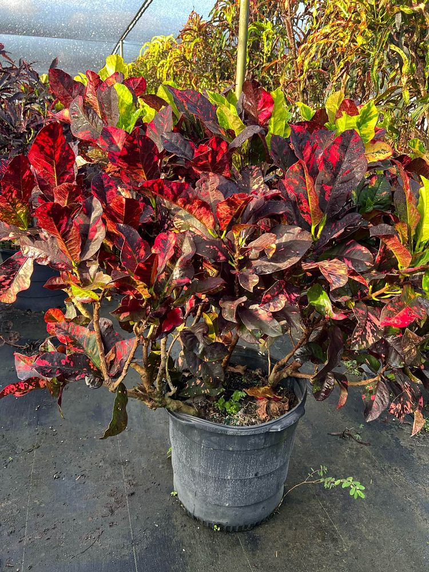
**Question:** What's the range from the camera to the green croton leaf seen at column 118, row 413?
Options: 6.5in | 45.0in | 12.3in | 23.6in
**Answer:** 45.0in

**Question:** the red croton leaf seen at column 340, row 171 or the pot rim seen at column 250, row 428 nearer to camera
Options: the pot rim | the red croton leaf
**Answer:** the red croton leaf

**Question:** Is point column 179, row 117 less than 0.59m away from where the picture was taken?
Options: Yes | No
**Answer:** No

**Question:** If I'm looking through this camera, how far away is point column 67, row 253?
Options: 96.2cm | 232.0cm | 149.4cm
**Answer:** 96.2cm

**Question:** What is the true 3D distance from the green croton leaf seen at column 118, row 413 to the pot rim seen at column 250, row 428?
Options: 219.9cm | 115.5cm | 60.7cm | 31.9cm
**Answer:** 31.9cm

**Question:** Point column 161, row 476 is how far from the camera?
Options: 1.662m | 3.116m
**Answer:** 1.662m

